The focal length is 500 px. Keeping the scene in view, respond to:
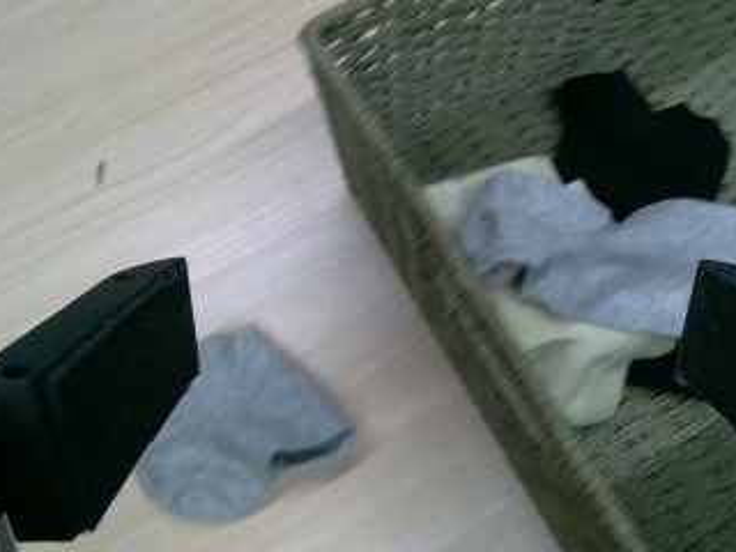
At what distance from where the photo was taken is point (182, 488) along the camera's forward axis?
0.259 metres

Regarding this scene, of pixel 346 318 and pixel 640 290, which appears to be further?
pixel 346 318

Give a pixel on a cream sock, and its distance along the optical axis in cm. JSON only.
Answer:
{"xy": [571, 355], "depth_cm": 22.2}

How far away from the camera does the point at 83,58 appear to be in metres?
0.332

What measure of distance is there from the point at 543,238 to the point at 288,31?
0.221 m

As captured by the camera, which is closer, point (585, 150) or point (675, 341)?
point (675, 341)

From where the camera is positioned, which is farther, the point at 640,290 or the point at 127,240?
the point at 127,240

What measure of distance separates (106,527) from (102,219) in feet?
0.547

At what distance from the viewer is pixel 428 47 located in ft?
0.730

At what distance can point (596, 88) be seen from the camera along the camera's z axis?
0.258 m

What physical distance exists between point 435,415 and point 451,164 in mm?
141

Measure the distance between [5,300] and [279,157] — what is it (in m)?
0.173

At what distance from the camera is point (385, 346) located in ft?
0.881

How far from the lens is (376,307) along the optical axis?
0.899 feet

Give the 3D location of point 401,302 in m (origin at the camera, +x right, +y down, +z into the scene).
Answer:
(0.019, 0.014, 0.274)

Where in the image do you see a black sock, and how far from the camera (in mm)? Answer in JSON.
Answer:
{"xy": [635, 143], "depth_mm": 248}

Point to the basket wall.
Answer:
(456,334)

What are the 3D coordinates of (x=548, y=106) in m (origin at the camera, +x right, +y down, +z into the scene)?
(0.109, -0.101, 0.291)

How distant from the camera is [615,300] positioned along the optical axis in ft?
0.712

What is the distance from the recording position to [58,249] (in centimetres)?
29.9

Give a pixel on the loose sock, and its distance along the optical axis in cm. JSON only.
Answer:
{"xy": [242, 422], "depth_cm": 26.1}
